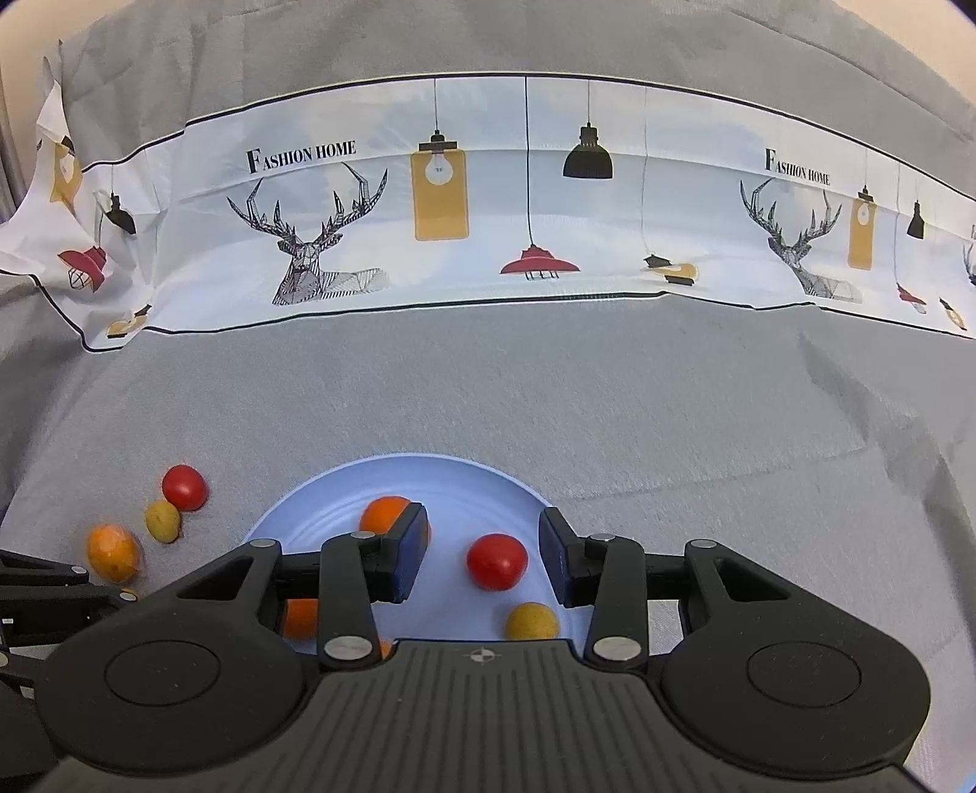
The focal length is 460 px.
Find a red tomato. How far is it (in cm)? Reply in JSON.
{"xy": [496, 557], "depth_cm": 22.8}
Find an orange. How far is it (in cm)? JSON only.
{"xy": [113, 554], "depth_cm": 20.7}
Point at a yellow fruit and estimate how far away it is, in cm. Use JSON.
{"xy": [160, 513], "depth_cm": 23.9}
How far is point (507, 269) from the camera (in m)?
0.459
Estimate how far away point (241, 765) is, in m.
0.032
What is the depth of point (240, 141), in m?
0.405
